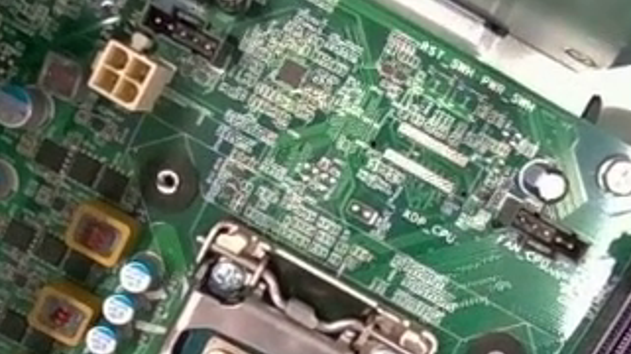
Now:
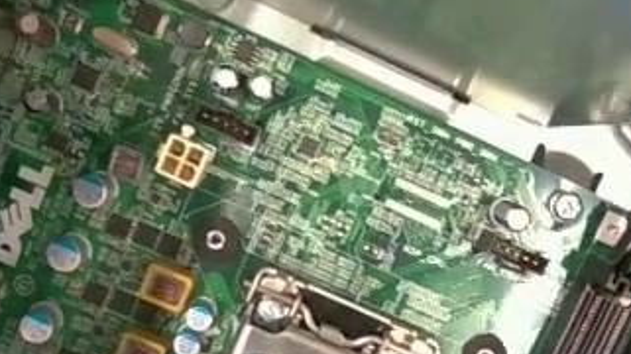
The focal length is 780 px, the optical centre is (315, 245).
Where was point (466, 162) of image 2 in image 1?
[493, 109]
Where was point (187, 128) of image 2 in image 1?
[139, 38]
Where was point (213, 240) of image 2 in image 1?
[164, 182]
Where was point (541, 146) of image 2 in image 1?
[596, 98]
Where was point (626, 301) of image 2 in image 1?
out of view
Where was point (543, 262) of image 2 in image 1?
[581, 246]
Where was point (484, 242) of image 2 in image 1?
[507, 215]
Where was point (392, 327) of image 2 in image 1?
[378, 312]
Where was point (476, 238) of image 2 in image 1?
[498, 209]
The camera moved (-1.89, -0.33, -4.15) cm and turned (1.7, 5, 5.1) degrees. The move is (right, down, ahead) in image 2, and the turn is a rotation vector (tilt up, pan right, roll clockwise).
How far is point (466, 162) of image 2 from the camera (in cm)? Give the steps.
In image 1: (493, 109)
Lens distortion: small
Without the rotation = (493, 109) rotated by (-1.7, -5, -5.1) degrees = (411, 123)
Disparity in x = 411 - 466 = -55 px
Pixels from centre = 411 - 315 = 96 px
Depth = (focal length * move right - pixels from centre * move ahead) / disparity = (780 * (-1.89) - 96 * (-4.15)) / (-55) = (-1474.2 - (-398.4)) / (-55) = -1075.8 / (-55) = 19.6 cm
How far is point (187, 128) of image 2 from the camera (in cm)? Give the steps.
In image 1: (139, 38)
Lens distortion: small
Without the rotation = (139, 38) rotated by (-1.7, -5, -5.1) degrees = (50, 78)
Disparity in x = 50 - 187 = -137 px
Pixels from centre = 50 - 315 = -265 px
Depth = (focal length * move right - pixels from centre * move ahead) / disparity = (780 * (-1.89) - (-265) * (-4.15)) / (-137) = (-1474.2 - 1099.75) / (-137) = -2573.95 / (-137) = 18.8 cm
